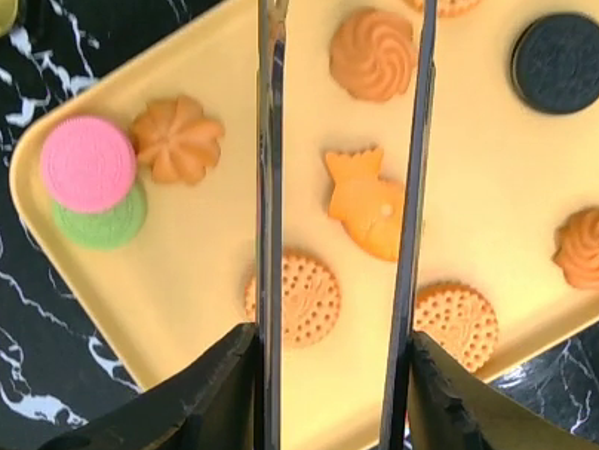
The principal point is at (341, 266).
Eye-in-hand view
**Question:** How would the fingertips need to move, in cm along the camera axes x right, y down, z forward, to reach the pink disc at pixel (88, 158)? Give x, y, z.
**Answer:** -11.5, -6.9, 11.5

